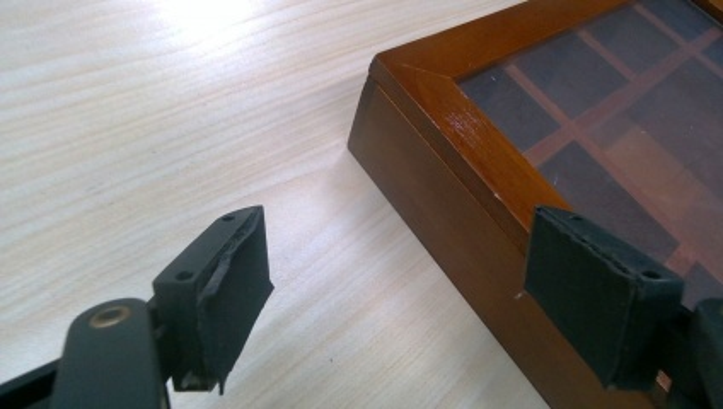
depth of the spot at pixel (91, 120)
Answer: 172 mm.
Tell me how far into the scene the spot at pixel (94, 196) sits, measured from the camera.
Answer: 156 mm.
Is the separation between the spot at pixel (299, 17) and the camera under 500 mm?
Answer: Yes.
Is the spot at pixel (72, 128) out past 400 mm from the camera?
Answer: No.
